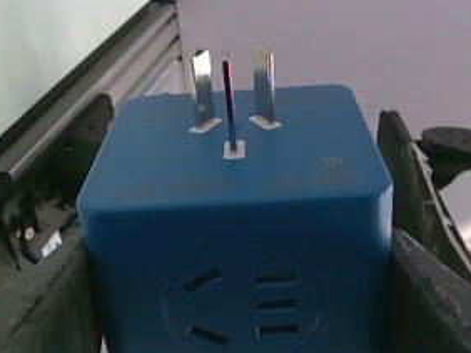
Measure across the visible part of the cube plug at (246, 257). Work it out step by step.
Actual size ~ 5.7 cm
Opposite edges: (95, 266), (389, 249)
Size in the image = sqrt((389 - 95)**2 + (266 - 249)**2) = 294 px
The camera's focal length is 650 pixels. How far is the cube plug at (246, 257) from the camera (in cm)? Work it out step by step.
Depth = focal length * actual size / size in the image = 650 * 5.7 / 294 = 12.6 cm
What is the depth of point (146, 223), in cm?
12.2
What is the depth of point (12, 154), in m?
0.541
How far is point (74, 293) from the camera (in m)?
0.116
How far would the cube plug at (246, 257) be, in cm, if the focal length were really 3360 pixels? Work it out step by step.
Depth = focal length * actual size / size in the image = 3360 * 5.7 / 294 = 65.1 cm
